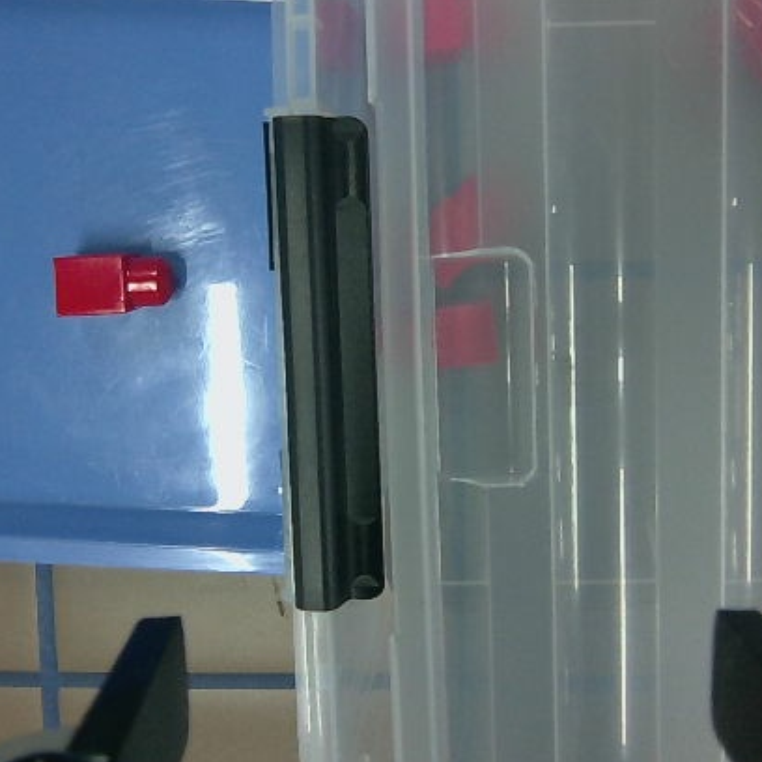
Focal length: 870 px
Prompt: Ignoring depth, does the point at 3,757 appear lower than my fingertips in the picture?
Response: Yes.

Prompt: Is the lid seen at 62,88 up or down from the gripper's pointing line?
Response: Up.

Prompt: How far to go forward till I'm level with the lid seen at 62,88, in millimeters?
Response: 326 millimeters.

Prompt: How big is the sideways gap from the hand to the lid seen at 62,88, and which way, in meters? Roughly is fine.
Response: Left 0.18 meters.

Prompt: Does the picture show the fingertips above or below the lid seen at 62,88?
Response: Below.

